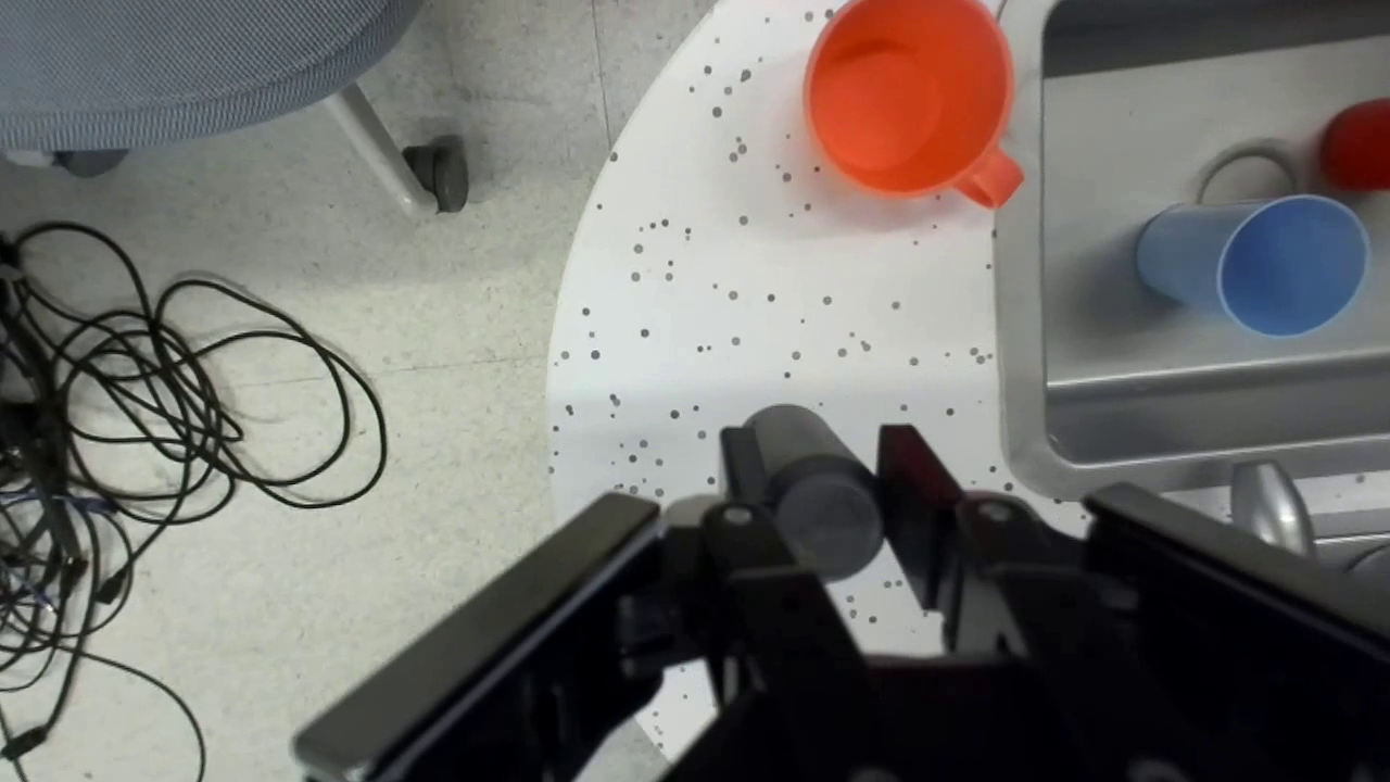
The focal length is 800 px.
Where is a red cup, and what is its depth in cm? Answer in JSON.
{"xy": [1353, 155], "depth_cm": 30.4}
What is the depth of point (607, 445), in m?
0.282
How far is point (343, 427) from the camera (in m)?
0.871
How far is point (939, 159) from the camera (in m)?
0.239
